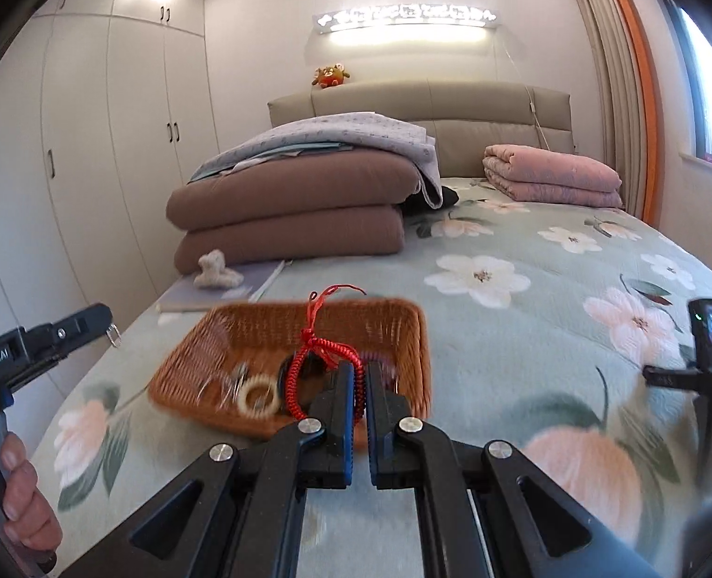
> Not the pixel distance, the real one: how far is point (x=290, y=145) from point (x=534, y=400) in millimetres?
About 700 millimeters
> For the log: distance between point (x=508, y=483) and point (x=321, y=81) in millimetres?
About 1897 millimeters
> point (x=540, y=364) further than 440 millimeters from cam
Write 1 for yes and 0 for no.
0
> Which is at less depth: point (x=472, y=98) or point (x=534, y=400)?
Point (x=534, y=400)
